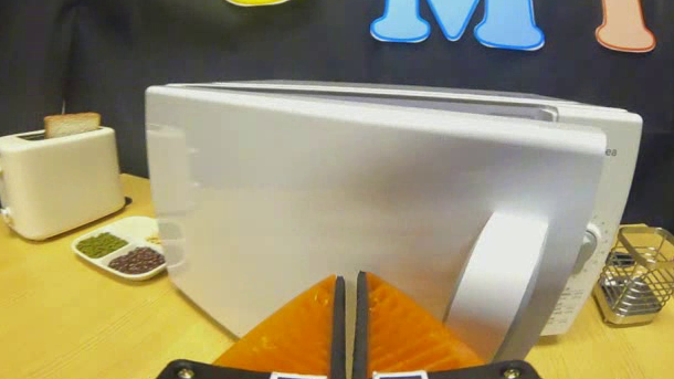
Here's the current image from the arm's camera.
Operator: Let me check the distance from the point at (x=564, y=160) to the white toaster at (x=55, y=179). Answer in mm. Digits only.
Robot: 565
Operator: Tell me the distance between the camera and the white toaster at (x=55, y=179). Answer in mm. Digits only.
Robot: 404
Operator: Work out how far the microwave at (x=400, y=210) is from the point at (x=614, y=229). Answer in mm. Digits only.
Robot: 192
